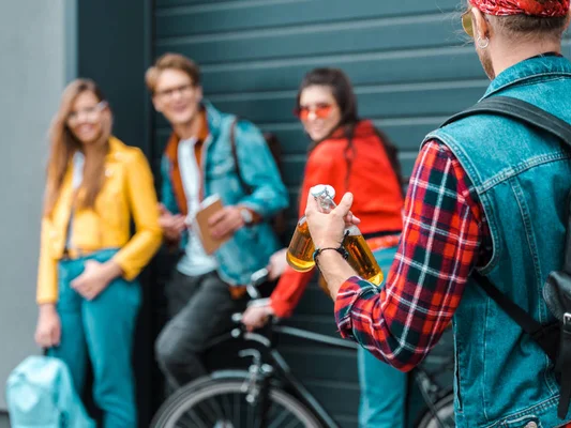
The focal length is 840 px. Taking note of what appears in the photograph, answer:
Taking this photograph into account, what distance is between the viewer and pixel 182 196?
4691 millimetres

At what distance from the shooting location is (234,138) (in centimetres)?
444

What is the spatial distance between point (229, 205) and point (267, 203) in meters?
0.21

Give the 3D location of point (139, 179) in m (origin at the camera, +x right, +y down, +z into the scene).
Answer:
(-0.79, -0.19, 4.56)

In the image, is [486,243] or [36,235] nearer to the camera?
[486,243]

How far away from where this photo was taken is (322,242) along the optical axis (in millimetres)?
1870

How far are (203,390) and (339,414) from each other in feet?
3.45

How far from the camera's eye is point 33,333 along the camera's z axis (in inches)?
199

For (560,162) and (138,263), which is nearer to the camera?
(560,162)

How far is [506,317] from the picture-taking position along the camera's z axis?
1.68 m

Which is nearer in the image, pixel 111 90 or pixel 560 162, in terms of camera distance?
pixel 560 162

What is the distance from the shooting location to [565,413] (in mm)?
1647

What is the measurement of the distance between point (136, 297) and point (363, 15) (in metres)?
2.00

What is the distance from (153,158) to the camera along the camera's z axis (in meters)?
5.45

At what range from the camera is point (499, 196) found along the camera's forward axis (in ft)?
5.32

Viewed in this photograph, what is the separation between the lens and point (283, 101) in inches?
195

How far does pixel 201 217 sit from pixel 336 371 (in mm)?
1305

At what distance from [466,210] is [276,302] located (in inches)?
90.2

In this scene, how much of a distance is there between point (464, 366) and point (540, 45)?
0.70 metres

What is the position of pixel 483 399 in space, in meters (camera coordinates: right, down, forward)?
(0.40, 0.38, 1.72)

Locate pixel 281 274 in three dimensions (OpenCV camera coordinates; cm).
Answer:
(-2, 31, 427)
